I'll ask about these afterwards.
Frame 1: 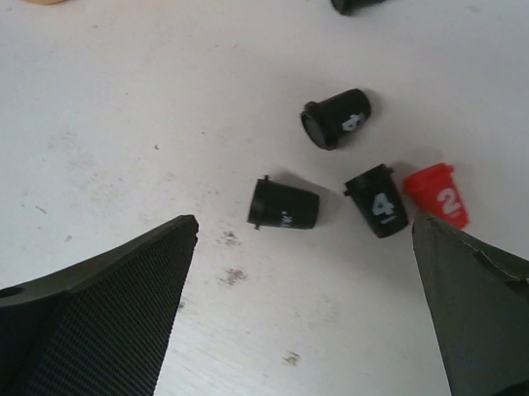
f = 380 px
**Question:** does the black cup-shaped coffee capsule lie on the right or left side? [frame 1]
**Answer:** Right

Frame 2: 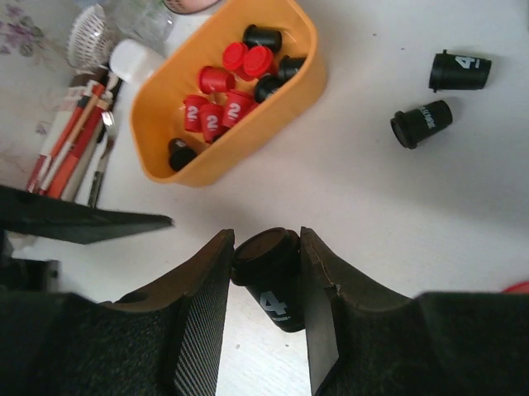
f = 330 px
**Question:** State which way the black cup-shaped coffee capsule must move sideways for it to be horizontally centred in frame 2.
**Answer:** Left

